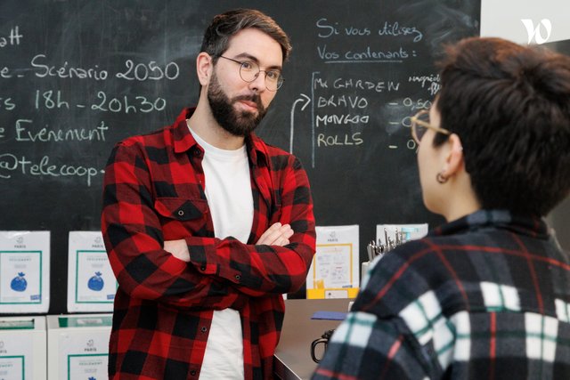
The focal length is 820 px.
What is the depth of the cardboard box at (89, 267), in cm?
334.2
